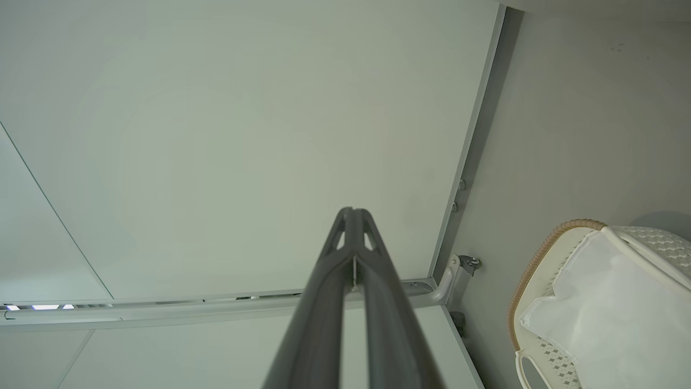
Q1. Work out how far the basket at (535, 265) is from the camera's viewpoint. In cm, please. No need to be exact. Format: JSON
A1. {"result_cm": 42}

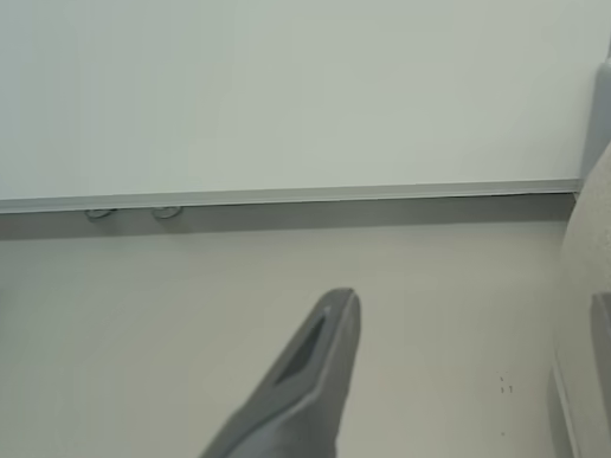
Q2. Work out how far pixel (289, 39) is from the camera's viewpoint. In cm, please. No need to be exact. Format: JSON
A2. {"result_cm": 62}

